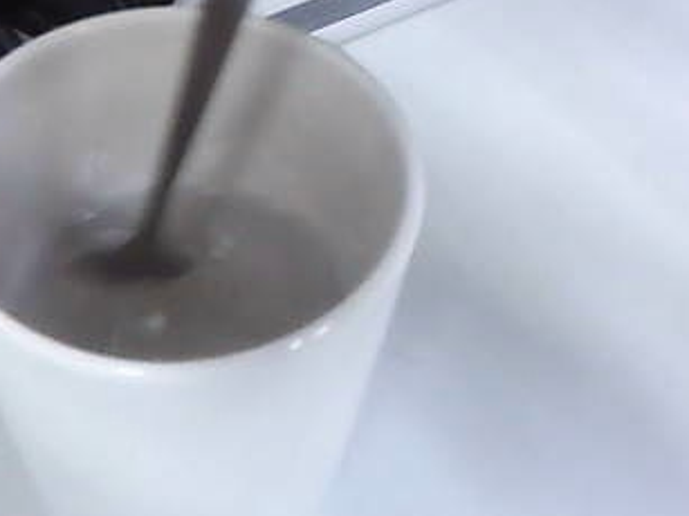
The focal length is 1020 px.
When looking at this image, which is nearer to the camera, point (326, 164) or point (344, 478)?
point (326, 164)

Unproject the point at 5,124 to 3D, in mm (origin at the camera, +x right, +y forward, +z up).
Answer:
(-61, 181, 24)

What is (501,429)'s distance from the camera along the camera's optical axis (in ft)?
0.952

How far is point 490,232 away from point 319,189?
0.135 meters

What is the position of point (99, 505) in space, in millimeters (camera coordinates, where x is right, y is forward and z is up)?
(-47, 193, -47)

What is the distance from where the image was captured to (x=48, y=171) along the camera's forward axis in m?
0.197

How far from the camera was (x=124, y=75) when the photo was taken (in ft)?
0.639

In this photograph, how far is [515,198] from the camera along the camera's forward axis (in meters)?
0.343

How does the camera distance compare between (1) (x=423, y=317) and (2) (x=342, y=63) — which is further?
(1) (x=423, y=317)

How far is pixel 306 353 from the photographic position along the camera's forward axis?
0.156 meters

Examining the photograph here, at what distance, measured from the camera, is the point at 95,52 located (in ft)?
0.618

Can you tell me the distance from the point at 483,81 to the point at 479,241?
75mm

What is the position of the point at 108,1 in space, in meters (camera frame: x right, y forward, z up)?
(-0.082, 0.348, 0.090)

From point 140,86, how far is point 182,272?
0.058 meters

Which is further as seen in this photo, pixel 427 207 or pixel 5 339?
pixel 427 207

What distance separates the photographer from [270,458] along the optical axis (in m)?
0.180

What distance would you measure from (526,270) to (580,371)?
3.8cm

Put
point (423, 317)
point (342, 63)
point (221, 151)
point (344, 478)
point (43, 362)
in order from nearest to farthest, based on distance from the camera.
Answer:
point (43, 362) < point (342, 63) < point (221, 151) < point (344, 478) < point (423, 317)

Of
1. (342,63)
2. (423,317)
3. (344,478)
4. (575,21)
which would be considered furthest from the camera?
(575,21)

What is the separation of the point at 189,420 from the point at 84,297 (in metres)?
0.076

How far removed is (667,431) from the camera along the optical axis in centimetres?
29.5

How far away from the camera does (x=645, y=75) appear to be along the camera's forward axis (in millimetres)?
386
